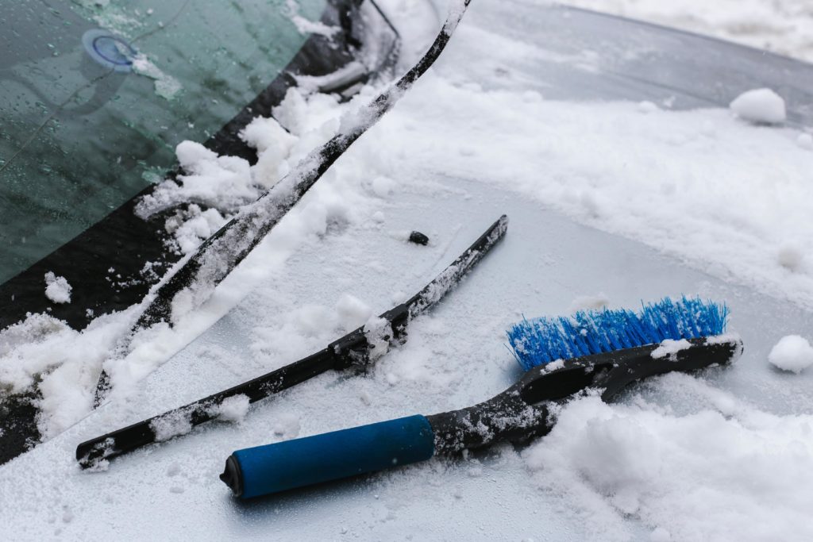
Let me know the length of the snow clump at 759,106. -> 67 mm.
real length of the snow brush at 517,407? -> 408 mm.
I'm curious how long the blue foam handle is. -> 139 mm.
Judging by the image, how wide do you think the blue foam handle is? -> 32 mm.
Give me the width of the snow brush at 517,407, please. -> 87 mm.
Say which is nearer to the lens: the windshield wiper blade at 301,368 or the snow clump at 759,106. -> The windshield wiper blade.
